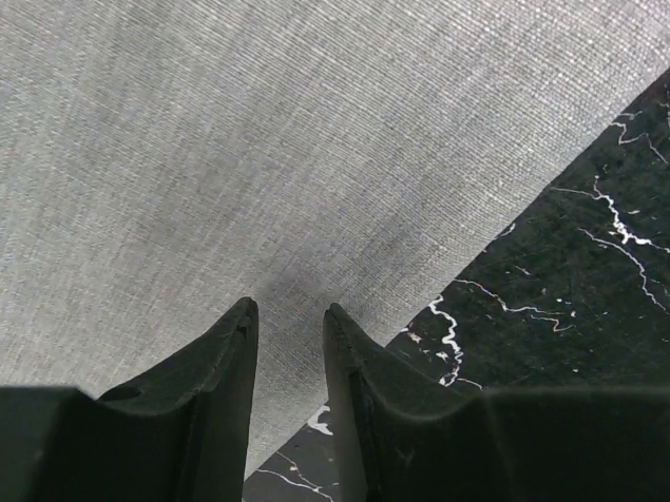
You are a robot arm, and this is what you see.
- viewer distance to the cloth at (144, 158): 13.4 cm
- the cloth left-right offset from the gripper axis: Left: 4.2 cm
